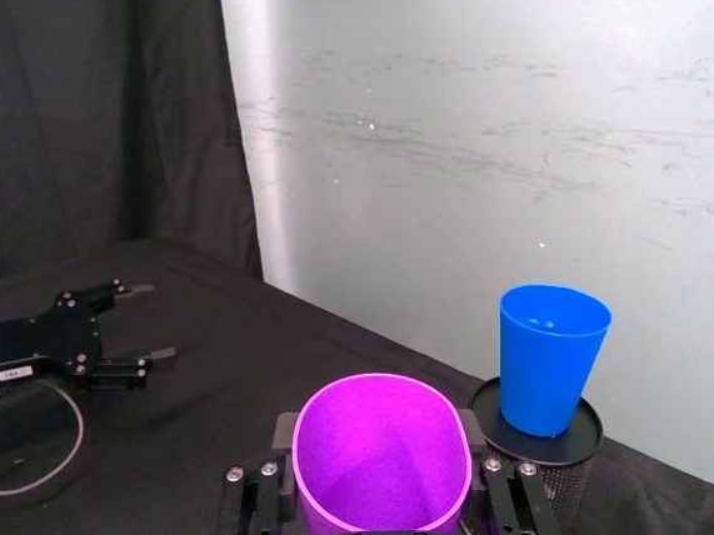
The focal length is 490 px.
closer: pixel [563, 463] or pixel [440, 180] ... Pixel [563, 463].
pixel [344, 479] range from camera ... 16.9 cm.
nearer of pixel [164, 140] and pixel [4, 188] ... Pixel [4, 188].
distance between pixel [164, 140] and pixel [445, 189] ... 51.5 cm.
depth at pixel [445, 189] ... 80.8 cm.
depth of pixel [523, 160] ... 71.2 cm.
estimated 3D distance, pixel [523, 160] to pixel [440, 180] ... 14.0 cm.
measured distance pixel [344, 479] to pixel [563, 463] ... 18.2 cm.
